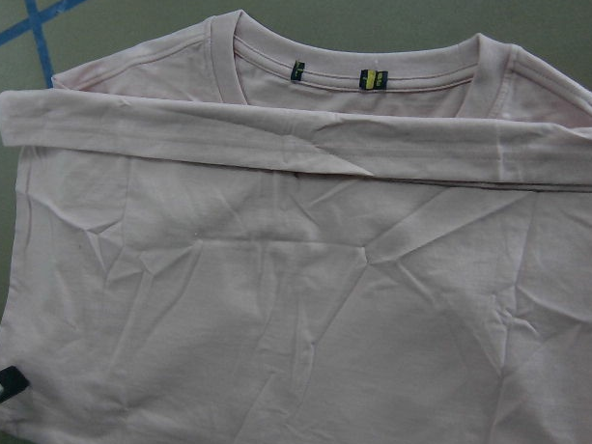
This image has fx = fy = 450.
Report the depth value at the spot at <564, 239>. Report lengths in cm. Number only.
25.5
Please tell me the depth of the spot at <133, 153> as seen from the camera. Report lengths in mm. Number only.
332
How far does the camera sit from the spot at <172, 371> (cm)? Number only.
33.3
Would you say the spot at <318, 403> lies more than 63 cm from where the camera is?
No
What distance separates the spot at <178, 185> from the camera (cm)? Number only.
32.3
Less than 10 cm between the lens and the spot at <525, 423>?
No
